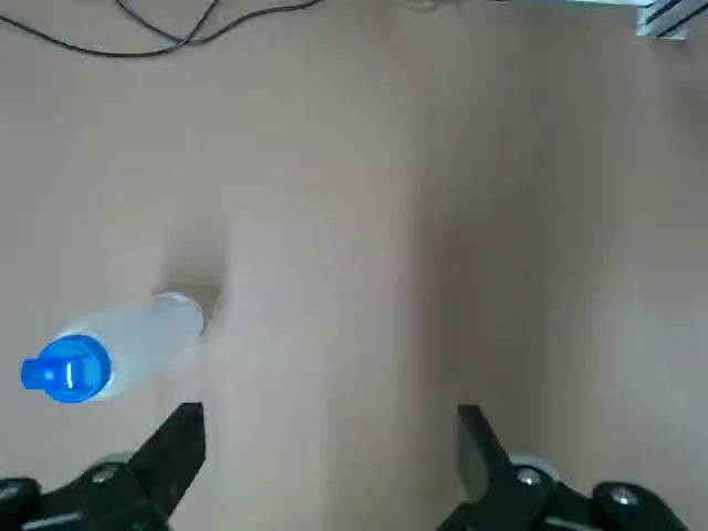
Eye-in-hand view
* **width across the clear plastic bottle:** 84mm.
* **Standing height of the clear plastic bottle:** 246mm.
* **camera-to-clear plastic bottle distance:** 406mm.
